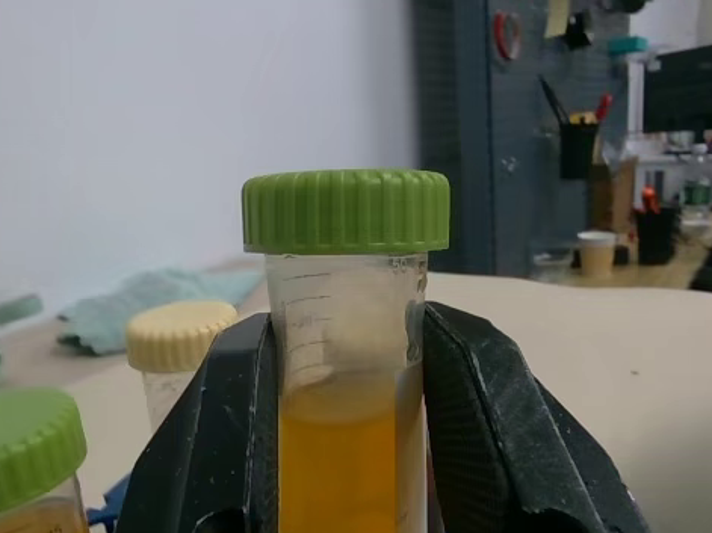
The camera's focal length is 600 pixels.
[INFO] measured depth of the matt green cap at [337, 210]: 78 mm.
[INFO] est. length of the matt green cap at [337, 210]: 30 mm.
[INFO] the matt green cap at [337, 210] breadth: 11 mm.
